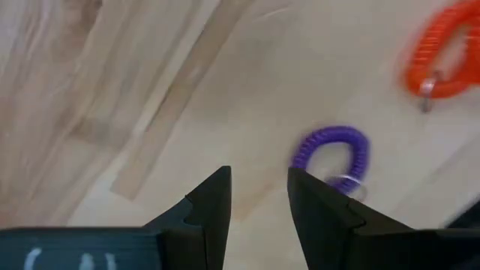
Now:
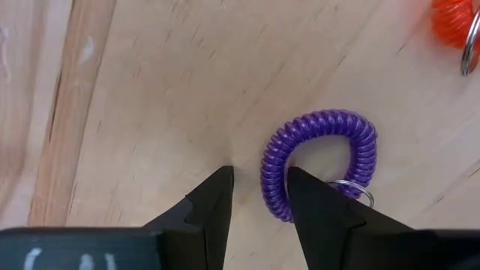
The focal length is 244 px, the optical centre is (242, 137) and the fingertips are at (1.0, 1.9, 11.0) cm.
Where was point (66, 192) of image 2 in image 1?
[146, 168]
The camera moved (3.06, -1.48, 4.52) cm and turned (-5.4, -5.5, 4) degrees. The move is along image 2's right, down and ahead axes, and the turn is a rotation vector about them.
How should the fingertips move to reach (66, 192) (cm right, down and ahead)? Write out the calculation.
In image 1: (146, 168)
Lens distortion: small
With the camera's turn undone = (146, 168) rotated by (5.4, 5.5, -4) degrees = (174, 150)
Disparity in x = 174 - 66 = 108 px
Pixels from centre = 174 - 242 = -68 px
Depth = (focal length * move right - pixels from centre * move ahead) / disparity = (244 * 3.06 - (-68) * 4.52) / 108 = (746.64 - (-307.36)) / 108 = 1054 / 108 = 9.8 cm
Right of the camera = (x - centre x) * depth / focal length = (66 - 242) * 9.8 / 244 = -7.1 cm
Down from the camera = (y - centre y) * depth / focal length = (192 - 137) * 9.8 / 244 = 2.2 cm
From the fingertips = (right, down, depth) - fingertips = (-7.1, 2.2, 9.8) - (1.0, 1.9, 11.0) = (-8.1, 0.3, -1.2) cm
Would the fingertips close on that exact spot? no
